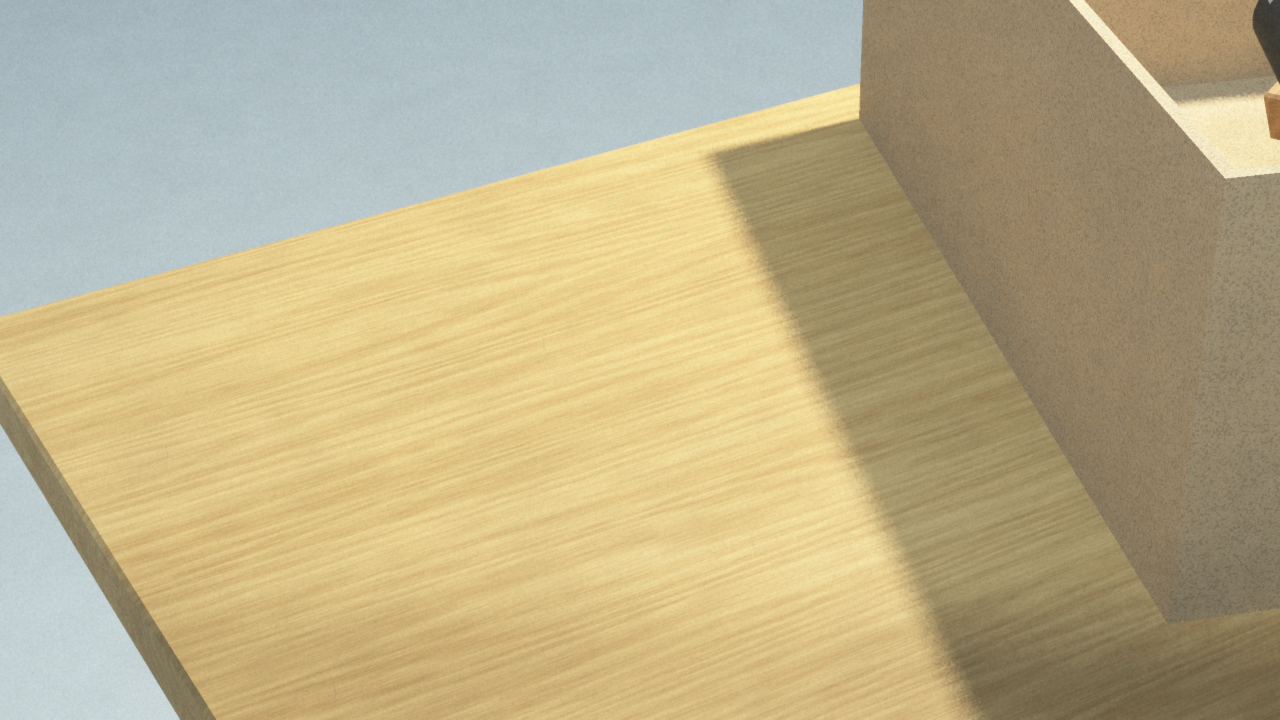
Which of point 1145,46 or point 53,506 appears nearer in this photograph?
point 53,506

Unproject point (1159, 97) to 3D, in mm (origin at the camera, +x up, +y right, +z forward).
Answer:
(84, 167, 742)

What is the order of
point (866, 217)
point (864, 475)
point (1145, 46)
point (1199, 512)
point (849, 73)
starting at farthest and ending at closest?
point (849, 73)
point (1145, 46)
point (866, 217)
point (864, 475)
point (1199, 512)

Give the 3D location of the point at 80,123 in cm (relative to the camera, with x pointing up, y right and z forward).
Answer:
(26.8, -63.5, 261.5)

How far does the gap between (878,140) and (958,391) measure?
0.212m

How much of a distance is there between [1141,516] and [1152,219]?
0.108 meters

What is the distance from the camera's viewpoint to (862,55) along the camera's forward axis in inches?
43.22

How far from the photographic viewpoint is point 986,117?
3.013 ft

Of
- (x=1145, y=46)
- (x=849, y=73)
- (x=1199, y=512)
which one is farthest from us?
(x=849, y=73)

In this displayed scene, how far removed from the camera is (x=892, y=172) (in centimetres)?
106.8

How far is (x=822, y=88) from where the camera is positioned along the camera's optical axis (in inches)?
104.64

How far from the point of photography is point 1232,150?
1.075 metres

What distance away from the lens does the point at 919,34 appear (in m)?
0.999

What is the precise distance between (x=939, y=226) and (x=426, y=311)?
225 mm

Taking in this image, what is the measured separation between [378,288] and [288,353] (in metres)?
0.061

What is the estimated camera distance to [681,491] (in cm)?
85.5

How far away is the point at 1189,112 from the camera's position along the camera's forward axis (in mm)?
1110

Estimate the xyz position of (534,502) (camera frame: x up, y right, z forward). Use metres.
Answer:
(-0.053, -0.039, 0.850)

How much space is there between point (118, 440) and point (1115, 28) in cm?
52.1

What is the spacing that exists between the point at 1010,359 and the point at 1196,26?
283 mm

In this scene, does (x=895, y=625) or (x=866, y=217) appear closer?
(x=895, y=625)

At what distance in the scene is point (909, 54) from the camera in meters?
1.018

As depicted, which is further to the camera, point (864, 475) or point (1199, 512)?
point (864, 475)
